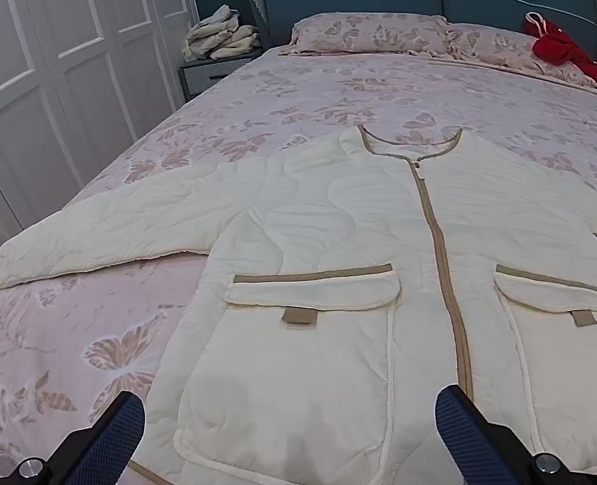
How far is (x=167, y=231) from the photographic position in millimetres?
433

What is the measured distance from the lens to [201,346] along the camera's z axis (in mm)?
282

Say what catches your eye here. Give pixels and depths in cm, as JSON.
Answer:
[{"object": "cream quilted jacket", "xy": [345, 281], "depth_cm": 33.3}, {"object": "pink butterfly-print bed", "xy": [68, 350], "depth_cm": 31.5}]

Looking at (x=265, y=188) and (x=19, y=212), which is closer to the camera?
(x=265, y=188)

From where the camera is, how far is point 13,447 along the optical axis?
23.1 cm

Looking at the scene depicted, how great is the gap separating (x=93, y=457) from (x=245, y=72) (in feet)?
4.41

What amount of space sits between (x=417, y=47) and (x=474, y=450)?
1.51 m

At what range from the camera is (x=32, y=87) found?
910mm

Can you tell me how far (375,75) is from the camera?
1.01 m

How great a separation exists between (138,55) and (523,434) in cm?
188.9

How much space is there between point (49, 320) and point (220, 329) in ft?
0.81

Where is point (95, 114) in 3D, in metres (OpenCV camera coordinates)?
(-0.830, -0.559, 1.250)

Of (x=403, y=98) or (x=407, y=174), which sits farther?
(x=403, y=98)

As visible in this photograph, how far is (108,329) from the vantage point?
0.34 metres

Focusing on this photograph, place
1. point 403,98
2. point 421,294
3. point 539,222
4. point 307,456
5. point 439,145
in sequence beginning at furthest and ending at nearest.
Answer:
point 403,98
point 439,145
point 539,222
point 421,294
point 307,456

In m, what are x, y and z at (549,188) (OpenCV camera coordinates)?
(0.370, -0.092, 0.431)

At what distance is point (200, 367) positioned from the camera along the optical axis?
26.3 cm

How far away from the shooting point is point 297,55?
4.471 ft
